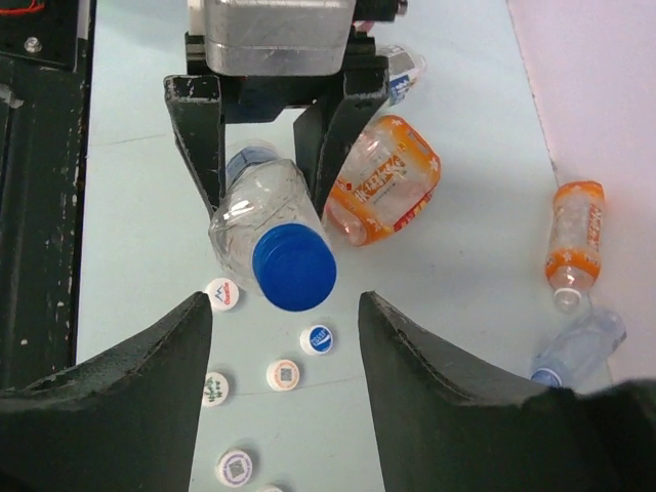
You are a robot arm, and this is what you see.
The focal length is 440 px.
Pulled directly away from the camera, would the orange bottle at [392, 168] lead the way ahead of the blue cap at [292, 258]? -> Yes
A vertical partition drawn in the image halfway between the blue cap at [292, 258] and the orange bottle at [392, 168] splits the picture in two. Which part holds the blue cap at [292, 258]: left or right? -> Left
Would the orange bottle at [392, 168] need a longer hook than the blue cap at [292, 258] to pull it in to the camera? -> Yes
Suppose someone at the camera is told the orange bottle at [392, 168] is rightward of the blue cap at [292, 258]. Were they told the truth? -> Yes
